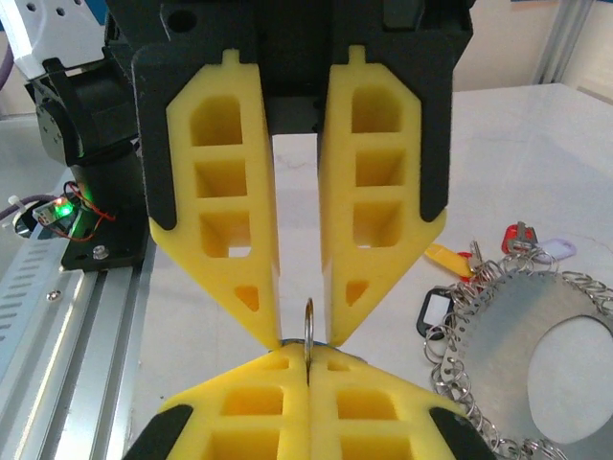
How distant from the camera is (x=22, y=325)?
0.288 m

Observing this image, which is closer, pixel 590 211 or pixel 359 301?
pixel 359 301

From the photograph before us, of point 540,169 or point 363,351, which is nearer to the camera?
point 363,351

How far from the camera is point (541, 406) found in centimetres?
23.1

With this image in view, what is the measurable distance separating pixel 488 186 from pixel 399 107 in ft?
1.294

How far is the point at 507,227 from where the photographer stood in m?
0.369

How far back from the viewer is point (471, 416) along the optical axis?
22.3 cm

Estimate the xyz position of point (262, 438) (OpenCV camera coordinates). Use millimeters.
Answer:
(-7, 33, 60)

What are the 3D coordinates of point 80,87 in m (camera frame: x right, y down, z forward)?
(-0.179, -0.114, 0.297)

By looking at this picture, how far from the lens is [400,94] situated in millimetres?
82

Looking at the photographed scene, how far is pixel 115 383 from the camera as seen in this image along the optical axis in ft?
0.820

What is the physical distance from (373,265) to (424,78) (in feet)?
0.139

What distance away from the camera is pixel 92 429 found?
0.226 meters

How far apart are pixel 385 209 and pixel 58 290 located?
0.322 meters

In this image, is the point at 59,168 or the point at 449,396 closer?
the point at 449,396

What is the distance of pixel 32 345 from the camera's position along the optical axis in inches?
10.78

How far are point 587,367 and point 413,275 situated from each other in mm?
132
